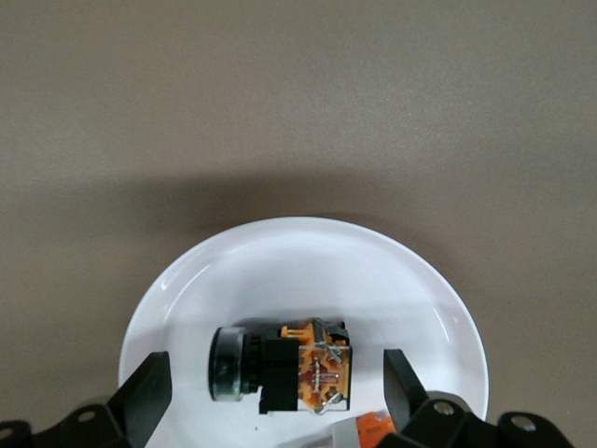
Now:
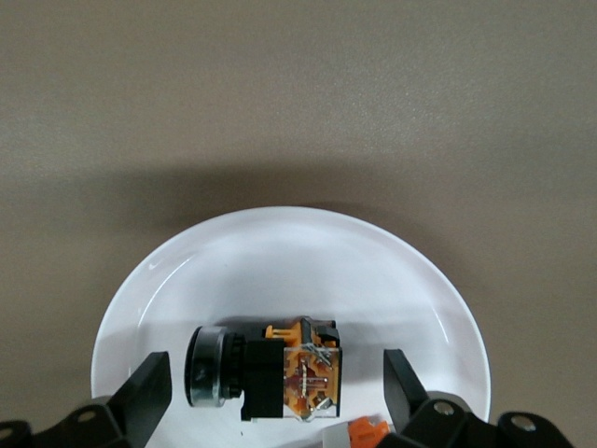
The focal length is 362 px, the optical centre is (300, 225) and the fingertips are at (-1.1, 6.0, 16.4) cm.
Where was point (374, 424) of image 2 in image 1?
[381, 419]
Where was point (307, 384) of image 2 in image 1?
[320, 379]
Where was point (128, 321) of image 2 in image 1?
[153, 323]
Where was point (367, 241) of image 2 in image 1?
[373, 248]
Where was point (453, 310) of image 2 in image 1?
[454, 312]
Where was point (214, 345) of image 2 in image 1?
[234, 344]
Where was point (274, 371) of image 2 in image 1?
[289, 368]
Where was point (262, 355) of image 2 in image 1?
[278, 353]
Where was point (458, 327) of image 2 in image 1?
[458, 328]
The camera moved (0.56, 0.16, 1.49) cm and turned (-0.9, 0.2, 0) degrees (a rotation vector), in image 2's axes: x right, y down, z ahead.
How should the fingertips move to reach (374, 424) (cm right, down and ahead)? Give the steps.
In image 1: (381, 419)
Lens distortion: small
Corrected for the turn = (381, 419) rotated by (0.9, -0.2, 0) degrees = (379, 412)
Parallax in y = 412 - 424 = -12 px
Pixels from centre = 412 - 225 = 187 px
Depth = (focal length * move down - pixels from centre * move ahead) / parallax = (362 * 0.16 - 187 * 1.49) / (-12) = (57.92 - 278.63) / (-12) = -220.71 / (-12) = 18.4 cm
Right of the camera = (x - centre x) * depth / focal length = (374 - 300) * 18.4 / 362 = 3.8 cm
Down from the camera = (y - centre y) * depth / focal length = (424 - 225) * 18.4 / 362 = 10.1 cm
Offset = (right, down, depth) - fingertips = (3.8, 10.1, 18.4) - (-1.1, 6.0, 16.4) = (4.9, 4.1, 2.0) cm
If I closed now, would that point be between the fingertips? no
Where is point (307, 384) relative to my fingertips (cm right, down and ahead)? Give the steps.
In image 1: (320, 379)
Lens distortion: small, but the point shifts too little to triangulate reliably
Estimated depth ≈ 15.4 cm
Right of the camera = (x - centre x) * depth / focal length = (307 - 300) * 15.4 / 362 = 0.3 cm
Down from the camera = (y - centre y) * depth / focal length = (384 - 225) * 15.4 / 362 = 6.8 cm
Offset = (right, down, depth) - fingertips = (0.3, 6.8, 15.4) - (-1.1, 6.0, 16.4) = (1.4, 0.8, -1.0) cm
If I closed now, would that point be between the fingertips? yes
